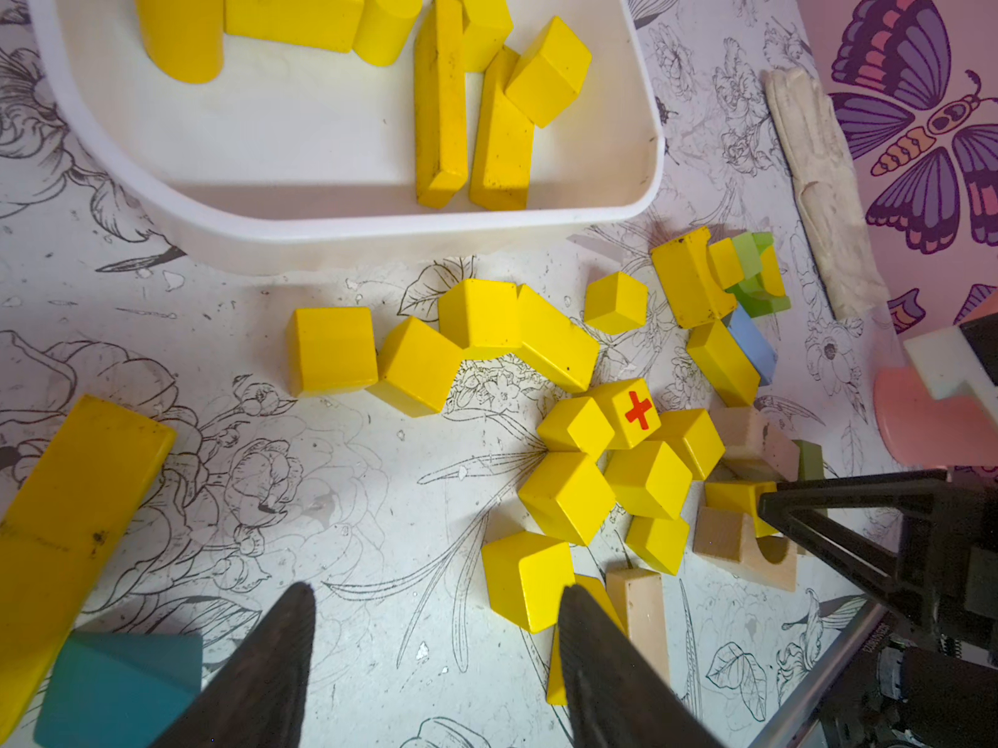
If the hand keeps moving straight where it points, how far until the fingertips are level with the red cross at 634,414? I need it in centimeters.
13.0
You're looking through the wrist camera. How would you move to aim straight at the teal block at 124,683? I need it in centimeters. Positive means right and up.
-9.4, -4.7
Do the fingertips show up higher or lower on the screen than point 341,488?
lower
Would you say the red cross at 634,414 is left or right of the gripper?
right
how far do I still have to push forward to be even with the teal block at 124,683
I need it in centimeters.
1.0
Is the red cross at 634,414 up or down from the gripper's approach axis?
down
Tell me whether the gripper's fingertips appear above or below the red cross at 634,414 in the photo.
below
